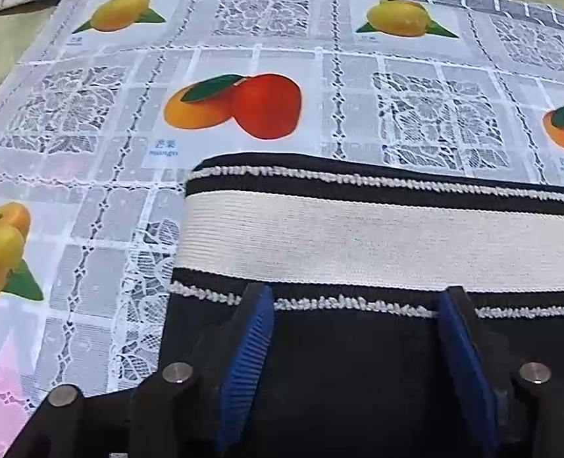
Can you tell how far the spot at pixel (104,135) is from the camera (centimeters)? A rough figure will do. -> ~22 centimetres
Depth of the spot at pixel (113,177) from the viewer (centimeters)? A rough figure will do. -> ~21 centimetres
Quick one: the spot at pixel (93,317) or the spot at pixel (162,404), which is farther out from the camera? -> The spot at pixel (93,317)
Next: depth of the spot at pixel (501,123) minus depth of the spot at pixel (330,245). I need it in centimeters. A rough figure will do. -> ~11 centimetres
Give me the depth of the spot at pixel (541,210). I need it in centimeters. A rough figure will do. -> ~12 centimetres
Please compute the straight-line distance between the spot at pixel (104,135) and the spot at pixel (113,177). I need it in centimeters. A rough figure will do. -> ~4 centimetres
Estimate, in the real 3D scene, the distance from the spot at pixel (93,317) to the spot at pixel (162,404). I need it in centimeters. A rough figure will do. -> ~11 centimetres
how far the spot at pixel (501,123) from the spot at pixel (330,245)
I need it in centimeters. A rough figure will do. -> ~18 centimetres
